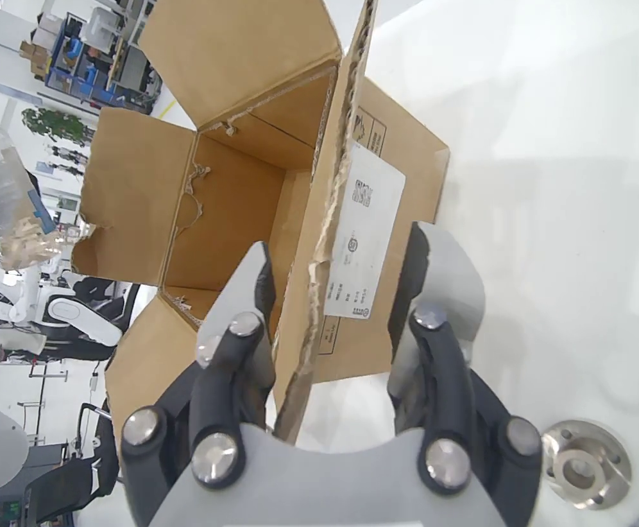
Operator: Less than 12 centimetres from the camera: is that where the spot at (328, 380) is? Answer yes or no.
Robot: No
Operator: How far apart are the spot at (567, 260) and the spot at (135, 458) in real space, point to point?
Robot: 27.2 centimetres
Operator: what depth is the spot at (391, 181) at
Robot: 24.8 centimetres
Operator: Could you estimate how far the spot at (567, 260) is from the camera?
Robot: 21.4 centimetres
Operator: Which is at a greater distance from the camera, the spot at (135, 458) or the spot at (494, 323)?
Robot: The spot at (494, 323)
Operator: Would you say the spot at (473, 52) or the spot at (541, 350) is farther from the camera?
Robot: The spot at (473, 52)
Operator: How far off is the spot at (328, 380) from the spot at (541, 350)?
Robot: 16.6 centimetres
